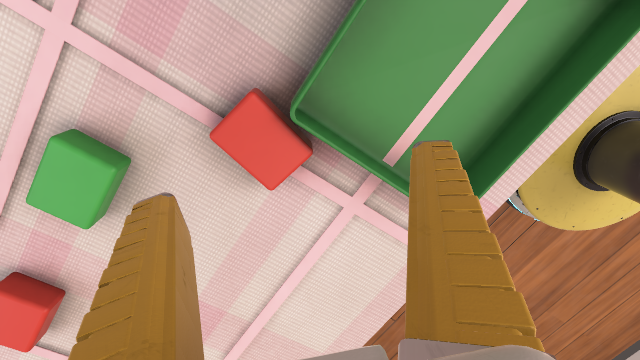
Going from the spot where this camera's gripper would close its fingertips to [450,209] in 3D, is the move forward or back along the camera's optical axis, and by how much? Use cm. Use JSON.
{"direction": "back", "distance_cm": 7.1}

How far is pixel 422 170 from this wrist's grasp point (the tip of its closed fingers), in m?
0.067

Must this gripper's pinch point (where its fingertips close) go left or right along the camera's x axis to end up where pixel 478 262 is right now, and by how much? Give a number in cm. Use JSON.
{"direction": "right", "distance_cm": 4.9}

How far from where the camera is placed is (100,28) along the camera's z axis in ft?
0.896

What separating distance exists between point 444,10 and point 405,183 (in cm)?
16.4

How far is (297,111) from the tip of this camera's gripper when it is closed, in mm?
146

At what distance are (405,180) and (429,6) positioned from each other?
0.167m

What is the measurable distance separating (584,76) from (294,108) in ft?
0.828

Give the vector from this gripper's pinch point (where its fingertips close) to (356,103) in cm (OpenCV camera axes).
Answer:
(4.8, -8.0, 14.0)

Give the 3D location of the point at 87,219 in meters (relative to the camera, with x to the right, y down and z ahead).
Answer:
(-0.226, 0.038, 0.307)

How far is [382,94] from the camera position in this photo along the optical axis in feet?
1.006

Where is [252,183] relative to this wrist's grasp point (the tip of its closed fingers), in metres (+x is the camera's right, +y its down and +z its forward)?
(-0.061, -0.002, 0.171)

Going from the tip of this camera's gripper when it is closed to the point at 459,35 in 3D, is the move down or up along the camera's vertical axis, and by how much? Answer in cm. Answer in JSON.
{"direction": "up", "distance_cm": 13.8}

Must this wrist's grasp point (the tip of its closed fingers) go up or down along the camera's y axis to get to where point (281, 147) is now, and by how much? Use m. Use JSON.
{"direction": "up", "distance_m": 0.035}

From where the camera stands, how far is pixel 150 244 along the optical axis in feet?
0.371

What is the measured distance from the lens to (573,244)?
118.9 cm

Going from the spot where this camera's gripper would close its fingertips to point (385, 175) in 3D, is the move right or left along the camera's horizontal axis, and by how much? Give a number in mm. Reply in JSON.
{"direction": "right", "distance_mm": 74}

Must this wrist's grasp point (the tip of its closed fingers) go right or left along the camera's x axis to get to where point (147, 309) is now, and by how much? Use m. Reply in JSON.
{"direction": "left", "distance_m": 0.033}

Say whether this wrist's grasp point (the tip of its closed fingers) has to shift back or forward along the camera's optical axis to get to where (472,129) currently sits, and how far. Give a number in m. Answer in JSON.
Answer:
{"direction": "forward", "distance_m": 0.159}

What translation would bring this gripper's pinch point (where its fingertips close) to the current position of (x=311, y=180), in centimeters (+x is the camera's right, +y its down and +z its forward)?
(0.3, -0.5, 17.0)
